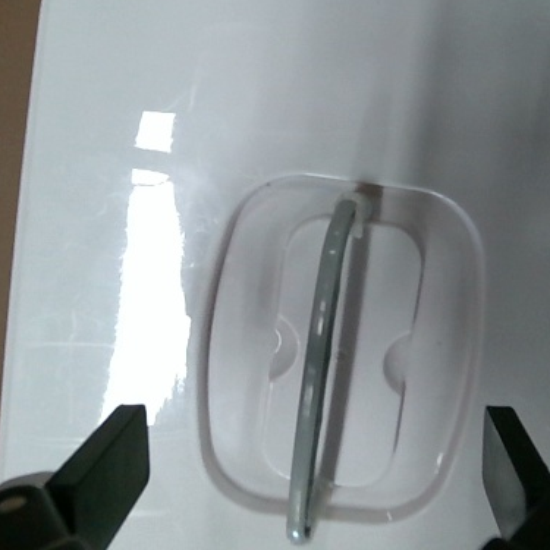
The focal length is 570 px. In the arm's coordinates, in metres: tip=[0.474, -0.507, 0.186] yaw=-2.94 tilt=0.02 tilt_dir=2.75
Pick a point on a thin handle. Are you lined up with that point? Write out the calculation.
Thin handle: pixel (354, 209)
Spot straight below the gripper: (321, 382)
Error right in the picture ≈ 0.013 m
Error up in the picture ≈ 0.057 m
Picture right, in the arm's axes = (cos(yaw), sin(yaw)) = (cos(-2.94), sin(-2.94)) = (-0.980, -0.200)
Picture up, in the arm's axes = (-sin(yaw), cos(yaw)) = (0.200, -0.980)
Move = error right × picture right + error up × picture up = 0.013 × (-0.980, -0.200) + 0.057 × (0.200, -0.980) = (-0.001, -0.058) m
Goal = tip + move = (0.474, -0.507) + (-0.001, -0.058) = (0.473, -0.565) m
Distance to move = √((-0.001)² + (-0.058)²) = 0.058 m
Lined up (within 0.02 m)? 0.058 ≥ 0.02, so no
